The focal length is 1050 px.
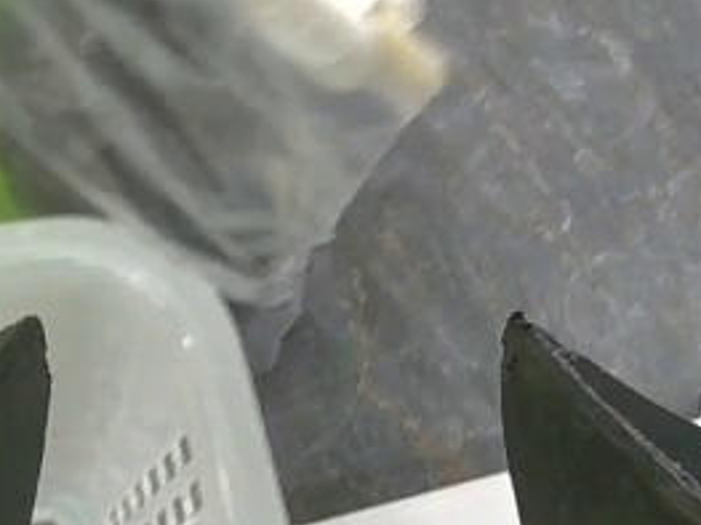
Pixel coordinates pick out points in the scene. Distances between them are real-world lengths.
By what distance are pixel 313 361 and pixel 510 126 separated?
0.394 feet

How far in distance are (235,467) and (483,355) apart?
0.153 meters

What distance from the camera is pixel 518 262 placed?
36.7 centimetres

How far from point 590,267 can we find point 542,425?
0.251m

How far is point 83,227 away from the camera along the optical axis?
230mm

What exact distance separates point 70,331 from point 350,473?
11.9 centimetres

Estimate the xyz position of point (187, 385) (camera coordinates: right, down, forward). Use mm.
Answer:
(-35, 26, 224)

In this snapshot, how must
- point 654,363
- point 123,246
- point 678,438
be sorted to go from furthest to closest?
point 654,363, point 123,246, point 678,438

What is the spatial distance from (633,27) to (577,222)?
0.312 feet

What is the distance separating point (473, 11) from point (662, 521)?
0.341 metres

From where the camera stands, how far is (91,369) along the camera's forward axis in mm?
248

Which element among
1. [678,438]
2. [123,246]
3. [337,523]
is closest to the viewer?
[678,438]

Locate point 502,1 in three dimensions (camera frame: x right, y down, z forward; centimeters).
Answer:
(6.0, -10.4, 41.4)

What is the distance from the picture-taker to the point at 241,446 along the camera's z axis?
0.216m

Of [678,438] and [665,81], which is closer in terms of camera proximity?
[678,438]

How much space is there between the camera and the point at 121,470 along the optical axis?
10.74 inches

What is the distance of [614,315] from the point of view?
0.365 metres

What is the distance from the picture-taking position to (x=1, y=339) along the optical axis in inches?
5.43

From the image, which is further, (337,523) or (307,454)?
(307,454)

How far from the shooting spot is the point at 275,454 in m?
0.324

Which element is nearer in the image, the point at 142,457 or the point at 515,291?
the point at 142,457

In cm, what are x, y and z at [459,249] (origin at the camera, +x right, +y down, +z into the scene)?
(3.7, -0.5, 36.5)

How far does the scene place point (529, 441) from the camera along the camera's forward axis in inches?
5.37
